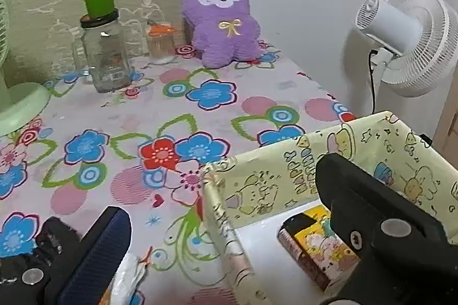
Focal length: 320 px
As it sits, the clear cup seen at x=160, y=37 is 3.1 inches tall.
